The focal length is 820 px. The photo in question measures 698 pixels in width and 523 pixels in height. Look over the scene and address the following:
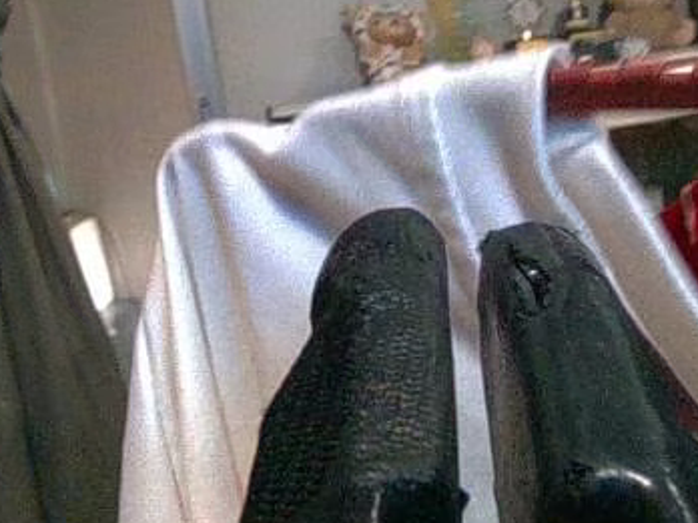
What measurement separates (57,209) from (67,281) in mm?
106

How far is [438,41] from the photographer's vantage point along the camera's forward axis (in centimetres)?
121.9

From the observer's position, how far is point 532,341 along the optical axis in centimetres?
7.0

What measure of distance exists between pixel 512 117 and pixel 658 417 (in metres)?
0.089

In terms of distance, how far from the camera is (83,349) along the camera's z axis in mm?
1234

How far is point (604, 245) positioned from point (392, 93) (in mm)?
50

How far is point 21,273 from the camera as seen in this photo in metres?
1.181

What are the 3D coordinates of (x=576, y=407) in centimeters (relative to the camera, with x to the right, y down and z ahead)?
(1.7, 1.1, 6.3)

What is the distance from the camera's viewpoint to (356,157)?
0.490 feet

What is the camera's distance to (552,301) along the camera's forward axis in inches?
2.90

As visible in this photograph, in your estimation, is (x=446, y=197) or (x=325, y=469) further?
(x=446, y=197)

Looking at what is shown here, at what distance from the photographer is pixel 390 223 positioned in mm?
89

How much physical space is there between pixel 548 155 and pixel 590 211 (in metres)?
0.014

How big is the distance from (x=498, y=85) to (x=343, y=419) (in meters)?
0.096

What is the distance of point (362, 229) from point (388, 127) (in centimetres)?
6.2

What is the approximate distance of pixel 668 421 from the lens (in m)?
0.063

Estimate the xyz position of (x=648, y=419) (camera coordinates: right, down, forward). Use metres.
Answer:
(0.023, 0.012, 0.062)

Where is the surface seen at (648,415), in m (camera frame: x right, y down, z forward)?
(0.023, 0.012, 0.063)

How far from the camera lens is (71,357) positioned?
4.018 feet
